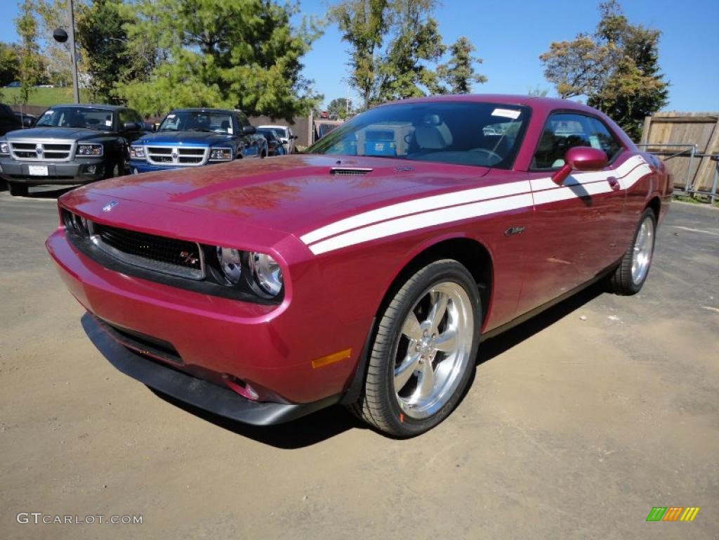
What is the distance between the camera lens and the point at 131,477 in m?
2.16

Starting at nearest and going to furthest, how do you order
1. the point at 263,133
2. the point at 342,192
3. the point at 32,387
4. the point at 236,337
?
1. the point at 236,337
2. the point at 342,192
3. the point at 32,387
4. the point at 263,133

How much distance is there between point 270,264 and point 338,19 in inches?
904

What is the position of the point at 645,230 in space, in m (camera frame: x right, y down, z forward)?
(2.51, -0.34, 4.91)

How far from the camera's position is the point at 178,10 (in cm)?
1916

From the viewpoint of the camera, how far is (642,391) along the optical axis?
10.2 ft

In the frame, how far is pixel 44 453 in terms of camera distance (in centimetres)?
228

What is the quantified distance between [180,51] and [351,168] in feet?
62.8

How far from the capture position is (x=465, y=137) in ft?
10.6

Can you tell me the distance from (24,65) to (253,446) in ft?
116

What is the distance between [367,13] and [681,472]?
22.9 metres

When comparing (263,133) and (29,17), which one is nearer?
(263,133)

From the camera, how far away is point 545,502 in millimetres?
2121

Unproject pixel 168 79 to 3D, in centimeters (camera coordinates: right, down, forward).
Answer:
(-683, -678, 2002)

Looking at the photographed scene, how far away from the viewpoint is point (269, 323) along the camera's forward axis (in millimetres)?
1805

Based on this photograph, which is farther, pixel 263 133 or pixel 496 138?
pixel 263 133

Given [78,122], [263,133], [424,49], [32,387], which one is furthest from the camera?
[424,49]

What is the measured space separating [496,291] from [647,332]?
1.94m

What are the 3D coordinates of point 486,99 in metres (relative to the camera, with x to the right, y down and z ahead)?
(0.80, -1.07, 3.52)

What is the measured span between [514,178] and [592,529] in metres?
1.64

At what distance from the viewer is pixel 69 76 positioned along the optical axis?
37.4 metres

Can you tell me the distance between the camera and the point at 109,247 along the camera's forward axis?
2479 millimetres

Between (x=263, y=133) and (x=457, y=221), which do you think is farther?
(x=263, y=133)
